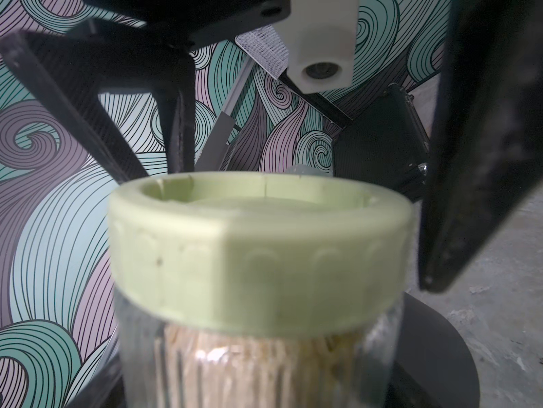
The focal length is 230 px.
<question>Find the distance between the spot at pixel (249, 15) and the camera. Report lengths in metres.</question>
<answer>The spot at pixel (249, 15) is at a depth of 0.086 m.</answer>
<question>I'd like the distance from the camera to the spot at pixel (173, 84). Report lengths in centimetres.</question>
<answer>The spot at pixel (173, 84) appears at a camera distance of 10.1 cm.</answer>
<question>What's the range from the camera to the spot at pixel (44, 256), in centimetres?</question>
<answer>The z-distance from the camera to the spot at pixel (44, 256) is 40.9 cm.</answer>
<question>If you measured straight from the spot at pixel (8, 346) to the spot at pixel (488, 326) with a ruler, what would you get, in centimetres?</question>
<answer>A straight line from the spot at pixel (8, 346) to the spot at pixel (488, 326) would be 76.1 cm long.</answer>
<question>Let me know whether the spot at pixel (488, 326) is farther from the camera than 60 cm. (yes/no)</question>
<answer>no</answer>
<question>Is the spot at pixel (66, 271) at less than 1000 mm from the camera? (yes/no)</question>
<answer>yes</answer>
